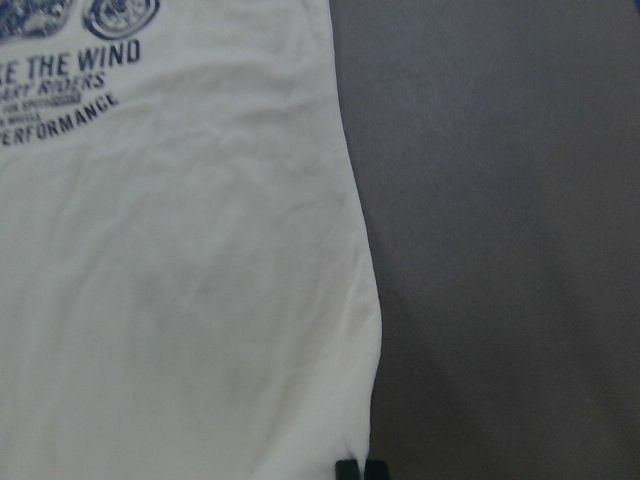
(1) Depth estimate for the surface at 54,373, please.
Solution: ~21.9 cm.
(2) i need the depth for the surface at 439,415
Solution: ~19.6 cm.
(3) distance from camera to the surface at 459,187?
Solution: ~23.1 cm.
